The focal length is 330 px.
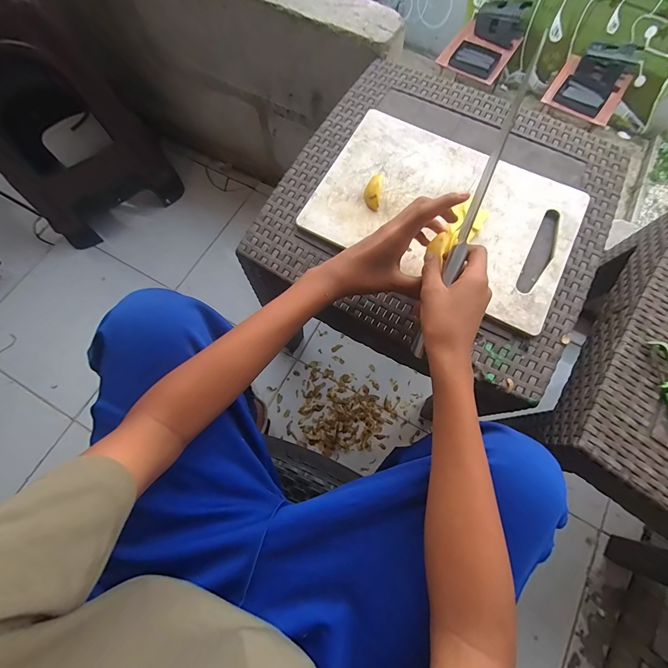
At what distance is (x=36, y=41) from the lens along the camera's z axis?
655 millimetres

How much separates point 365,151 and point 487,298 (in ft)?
0.965

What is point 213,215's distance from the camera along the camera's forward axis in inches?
43.37

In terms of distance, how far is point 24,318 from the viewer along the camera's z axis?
972mm

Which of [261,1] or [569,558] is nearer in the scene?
[261,1]

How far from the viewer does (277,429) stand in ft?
2.685

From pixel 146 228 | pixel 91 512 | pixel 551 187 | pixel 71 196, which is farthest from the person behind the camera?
pixel 146 228

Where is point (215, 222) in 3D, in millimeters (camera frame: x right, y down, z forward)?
(-397, -374, 1114)

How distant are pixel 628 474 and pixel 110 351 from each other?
59.9 cm

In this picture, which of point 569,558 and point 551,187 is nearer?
point 551,187

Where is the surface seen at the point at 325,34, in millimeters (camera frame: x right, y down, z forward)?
(-15, -528, 588)

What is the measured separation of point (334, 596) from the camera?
34.2cm

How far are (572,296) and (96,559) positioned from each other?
553mm

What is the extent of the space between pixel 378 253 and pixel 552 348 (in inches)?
10.16

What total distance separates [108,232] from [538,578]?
55.51 inches

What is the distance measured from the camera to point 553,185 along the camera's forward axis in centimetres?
47.8

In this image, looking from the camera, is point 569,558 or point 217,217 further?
point 217,217

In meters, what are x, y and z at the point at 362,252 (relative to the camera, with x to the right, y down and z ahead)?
(0.030, -0.086, 0.354)

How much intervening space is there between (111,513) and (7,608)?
0.067 m

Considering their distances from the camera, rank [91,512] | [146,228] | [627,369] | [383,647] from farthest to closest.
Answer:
[146,228]
[627,369]
[383,647]
[91,512]

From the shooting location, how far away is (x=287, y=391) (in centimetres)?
84.9

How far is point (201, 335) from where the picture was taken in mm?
394

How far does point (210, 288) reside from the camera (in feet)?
3.419
